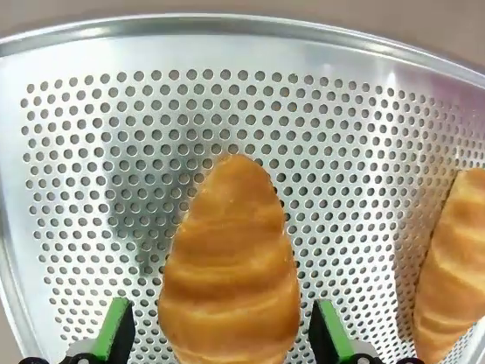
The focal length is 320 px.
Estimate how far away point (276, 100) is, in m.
0.14
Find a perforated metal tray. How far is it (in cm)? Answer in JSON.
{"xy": [101, 120], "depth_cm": 13.8}
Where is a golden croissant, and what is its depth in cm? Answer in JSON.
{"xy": [230, 297], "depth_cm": 12.6}
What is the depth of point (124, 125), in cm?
14.0
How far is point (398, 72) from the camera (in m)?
0.14
